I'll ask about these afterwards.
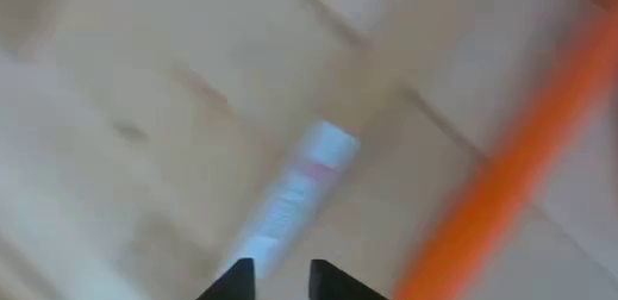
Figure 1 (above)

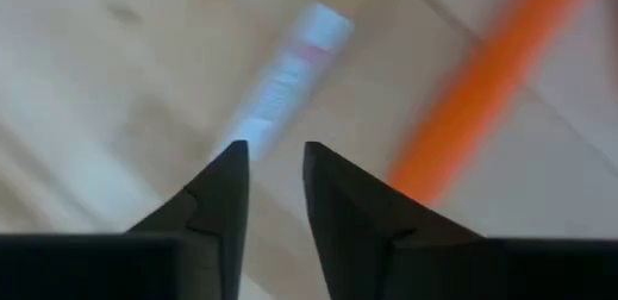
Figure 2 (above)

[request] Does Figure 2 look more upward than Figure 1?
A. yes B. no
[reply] B. no
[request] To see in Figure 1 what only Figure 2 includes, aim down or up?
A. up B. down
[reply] B. down
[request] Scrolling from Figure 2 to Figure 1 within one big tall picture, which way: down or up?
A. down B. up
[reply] B. up
